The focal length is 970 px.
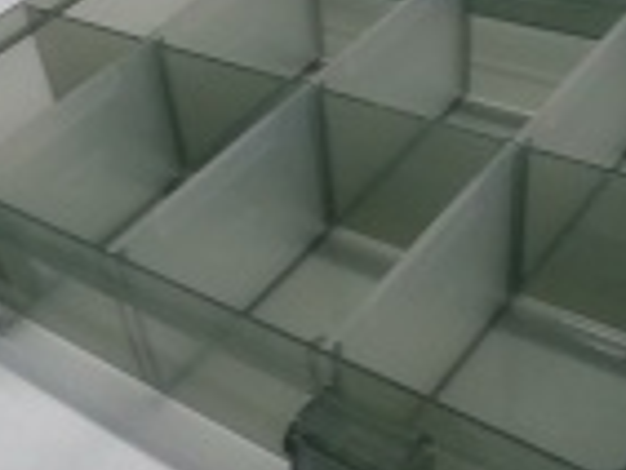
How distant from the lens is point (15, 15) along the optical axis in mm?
259

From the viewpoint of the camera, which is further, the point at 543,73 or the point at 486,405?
the point at 543,73

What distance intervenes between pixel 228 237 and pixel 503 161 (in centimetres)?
5.8

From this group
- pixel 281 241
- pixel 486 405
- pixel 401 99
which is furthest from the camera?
pixel 401 99

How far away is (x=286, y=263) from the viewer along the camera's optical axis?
0.743ft

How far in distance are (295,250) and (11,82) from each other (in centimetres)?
9.8

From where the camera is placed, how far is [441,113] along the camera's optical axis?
26.7cm

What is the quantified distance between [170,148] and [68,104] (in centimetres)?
4.0

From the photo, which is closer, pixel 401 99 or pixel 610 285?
pixel 610 285

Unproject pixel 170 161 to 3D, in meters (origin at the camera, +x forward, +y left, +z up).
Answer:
(0.257, 0.038, 0.019)

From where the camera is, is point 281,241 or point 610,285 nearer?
point 610,285

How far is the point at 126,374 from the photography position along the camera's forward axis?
0.210 meters

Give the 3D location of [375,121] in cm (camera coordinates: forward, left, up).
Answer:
(20.8, -1.2, 2.3)

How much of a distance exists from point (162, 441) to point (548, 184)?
91 mm

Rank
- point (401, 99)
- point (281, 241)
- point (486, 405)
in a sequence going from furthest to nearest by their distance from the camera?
point (401, 99) > point (281, 241) > point (486, 405)

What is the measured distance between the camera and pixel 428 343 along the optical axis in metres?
0.185

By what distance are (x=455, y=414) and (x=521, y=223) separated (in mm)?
70

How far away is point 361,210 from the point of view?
9.00 inches

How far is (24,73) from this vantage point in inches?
10.54

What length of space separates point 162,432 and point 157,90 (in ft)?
0.297

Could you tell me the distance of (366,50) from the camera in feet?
0.745

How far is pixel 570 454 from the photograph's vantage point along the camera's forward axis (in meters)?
0.183

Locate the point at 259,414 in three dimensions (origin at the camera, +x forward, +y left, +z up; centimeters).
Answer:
(17.5, 1.0, -3.3)
